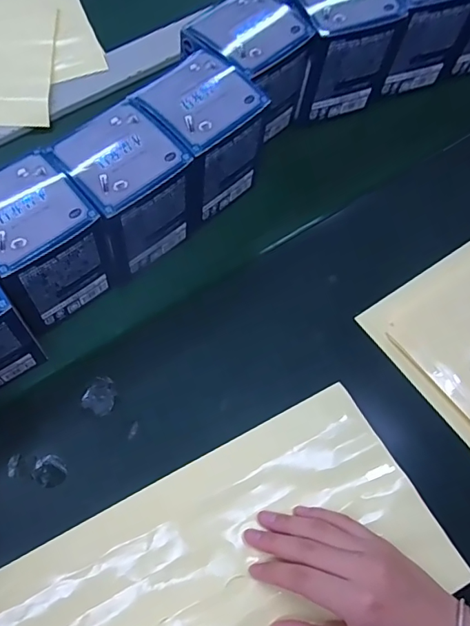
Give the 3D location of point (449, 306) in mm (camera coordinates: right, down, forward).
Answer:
(178, -2, 421)

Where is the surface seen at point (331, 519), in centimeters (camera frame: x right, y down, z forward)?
(6.7, 14.5, 31.9)

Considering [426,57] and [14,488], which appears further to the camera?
[426,57]

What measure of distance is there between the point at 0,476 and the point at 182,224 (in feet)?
0.828

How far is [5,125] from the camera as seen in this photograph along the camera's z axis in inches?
18.83

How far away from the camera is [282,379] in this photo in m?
0.383

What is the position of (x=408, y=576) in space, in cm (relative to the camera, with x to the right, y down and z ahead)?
(11.1, 17.0, 29.3)

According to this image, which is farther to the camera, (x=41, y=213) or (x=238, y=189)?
(x=238, y=189)

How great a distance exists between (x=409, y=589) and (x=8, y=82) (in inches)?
22.31

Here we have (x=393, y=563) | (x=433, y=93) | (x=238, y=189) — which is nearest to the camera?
(x=393, y=563)

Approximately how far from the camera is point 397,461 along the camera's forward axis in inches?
14.11

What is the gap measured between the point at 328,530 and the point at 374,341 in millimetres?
165

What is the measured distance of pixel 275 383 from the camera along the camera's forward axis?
1.245ft

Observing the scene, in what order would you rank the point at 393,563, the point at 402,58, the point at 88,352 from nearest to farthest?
the point at 393,563, the point at 88,352, the point at 402,58

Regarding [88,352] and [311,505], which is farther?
[88,352]

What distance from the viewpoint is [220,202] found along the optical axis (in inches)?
17.53

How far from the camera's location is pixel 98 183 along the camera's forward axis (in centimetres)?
34.4

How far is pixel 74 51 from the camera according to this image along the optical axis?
1.728 feet

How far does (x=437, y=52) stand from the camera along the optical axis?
1.696ft

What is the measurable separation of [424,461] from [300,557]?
12.8 cm

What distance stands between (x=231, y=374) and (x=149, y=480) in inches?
4.19

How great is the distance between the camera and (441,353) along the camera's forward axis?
403 millimetres

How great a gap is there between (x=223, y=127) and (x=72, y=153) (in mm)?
115
